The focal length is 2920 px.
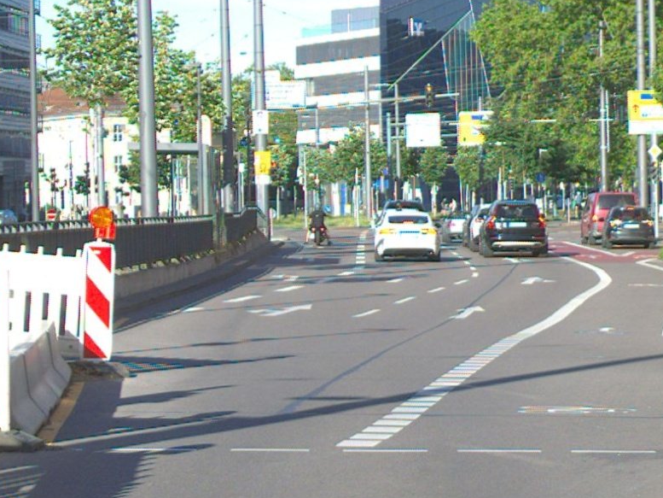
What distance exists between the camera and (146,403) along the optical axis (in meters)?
22.7

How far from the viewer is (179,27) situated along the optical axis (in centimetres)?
6543

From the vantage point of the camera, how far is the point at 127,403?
2270cm

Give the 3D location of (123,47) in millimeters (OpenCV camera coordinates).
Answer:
(-3773, -3632, 53120)

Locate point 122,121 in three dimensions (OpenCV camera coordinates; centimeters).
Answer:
(-383, -232, 5371)

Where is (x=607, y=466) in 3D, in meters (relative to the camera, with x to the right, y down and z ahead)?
(1.63, 1.28, 17.23)

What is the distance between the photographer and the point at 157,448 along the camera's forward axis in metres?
18.5

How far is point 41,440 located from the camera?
709 inches

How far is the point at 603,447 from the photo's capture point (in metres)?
18.7

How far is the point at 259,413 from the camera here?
2179 cm

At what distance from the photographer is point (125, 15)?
53140mm

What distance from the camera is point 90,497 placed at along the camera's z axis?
1535 cm
